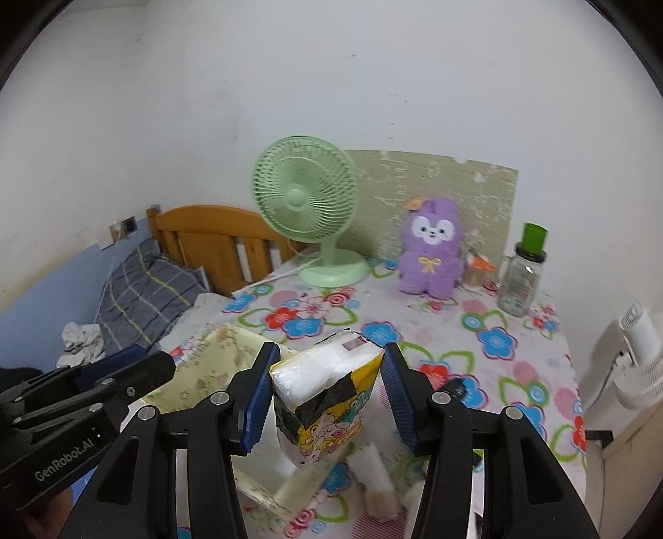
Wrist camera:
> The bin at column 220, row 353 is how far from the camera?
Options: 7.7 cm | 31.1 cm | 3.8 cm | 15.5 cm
31.1 cm
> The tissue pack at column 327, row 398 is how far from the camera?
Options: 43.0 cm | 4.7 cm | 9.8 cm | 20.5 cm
9.8 cm
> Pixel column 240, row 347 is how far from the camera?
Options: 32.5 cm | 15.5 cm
32.5 cm
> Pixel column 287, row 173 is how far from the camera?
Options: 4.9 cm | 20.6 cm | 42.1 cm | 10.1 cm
42.1 cm
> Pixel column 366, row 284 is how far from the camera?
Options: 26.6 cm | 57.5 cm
57.5 cm
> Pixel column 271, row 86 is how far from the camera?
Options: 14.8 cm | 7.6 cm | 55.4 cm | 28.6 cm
55.4 cm
